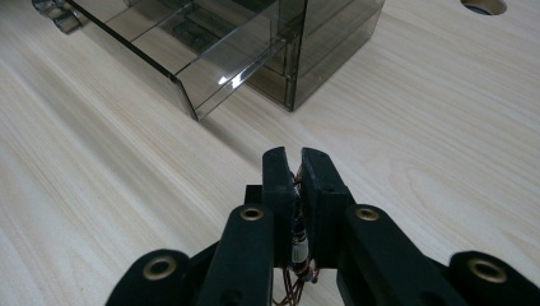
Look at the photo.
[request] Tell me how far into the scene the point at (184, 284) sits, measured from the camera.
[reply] 0.055 m
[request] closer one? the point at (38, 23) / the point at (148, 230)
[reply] the point at (148, 230)
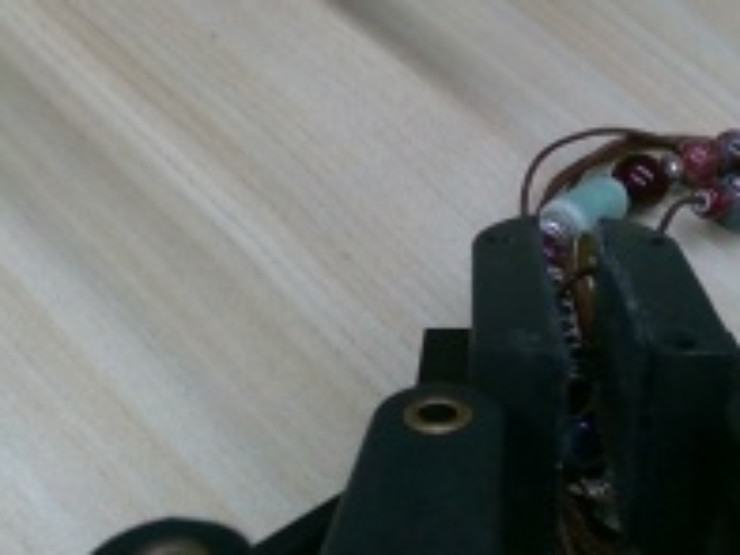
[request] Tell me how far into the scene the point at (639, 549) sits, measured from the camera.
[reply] 0.078 m
